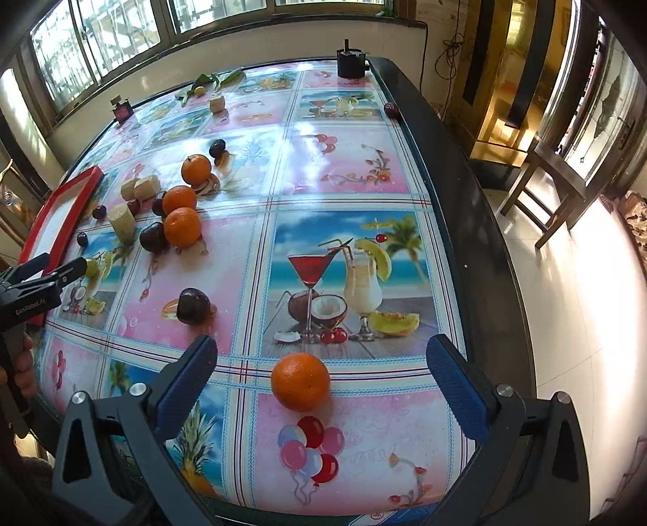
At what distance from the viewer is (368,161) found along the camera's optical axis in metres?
0.245

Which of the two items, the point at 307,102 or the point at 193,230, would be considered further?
the point at 307,102

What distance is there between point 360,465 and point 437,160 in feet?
0.937

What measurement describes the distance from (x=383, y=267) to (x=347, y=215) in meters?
0.057

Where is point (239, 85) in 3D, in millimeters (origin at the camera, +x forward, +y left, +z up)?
(409, 173, 387)

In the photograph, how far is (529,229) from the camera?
1.018 m

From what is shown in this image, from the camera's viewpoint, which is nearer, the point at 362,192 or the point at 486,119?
the point at 362,192

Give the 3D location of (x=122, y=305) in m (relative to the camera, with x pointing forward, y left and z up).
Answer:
(0.178, 0.187, -0.037)

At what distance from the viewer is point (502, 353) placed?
0.137 meters

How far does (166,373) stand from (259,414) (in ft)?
0.276

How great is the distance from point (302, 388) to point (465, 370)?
0.266 feet

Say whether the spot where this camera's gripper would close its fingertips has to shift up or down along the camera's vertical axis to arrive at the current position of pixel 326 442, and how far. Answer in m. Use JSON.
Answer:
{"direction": "down", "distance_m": 0.068}

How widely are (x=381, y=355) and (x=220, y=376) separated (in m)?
0.108

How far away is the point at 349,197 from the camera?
0.220m

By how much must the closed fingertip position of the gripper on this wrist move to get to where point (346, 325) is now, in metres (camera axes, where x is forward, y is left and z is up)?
(0.033, -0.016, -0.002)

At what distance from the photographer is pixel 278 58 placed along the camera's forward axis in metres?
0.920

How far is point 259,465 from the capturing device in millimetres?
113

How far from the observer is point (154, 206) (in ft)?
0.708

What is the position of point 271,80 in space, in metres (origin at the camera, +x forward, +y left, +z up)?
(0.406, 0.103, 0.388)

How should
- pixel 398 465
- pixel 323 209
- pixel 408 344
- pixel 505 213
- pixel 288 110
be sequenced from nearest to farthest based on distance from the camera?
pixel 398 465
pixel 408 344
pixel 323 209
pixel 288 110
pixel 505 213

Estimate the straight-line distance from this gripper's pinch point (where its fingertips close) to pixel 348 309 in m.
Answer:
0.043

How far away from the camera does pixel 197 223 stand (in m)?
0.196

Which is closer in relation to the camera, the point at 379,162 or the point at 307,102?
the point at 379,162

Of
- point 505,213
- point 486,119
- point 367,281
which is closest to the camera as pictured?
point 367,281

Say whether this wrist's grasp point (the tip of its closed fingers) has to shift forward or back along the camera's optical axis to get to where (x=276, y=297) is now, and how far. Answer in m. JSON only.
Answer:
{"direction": "forward", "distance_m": 0.047}

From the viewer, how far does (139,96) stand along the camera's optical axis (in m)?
0.914

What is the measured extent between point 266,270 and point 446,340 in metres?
0.137
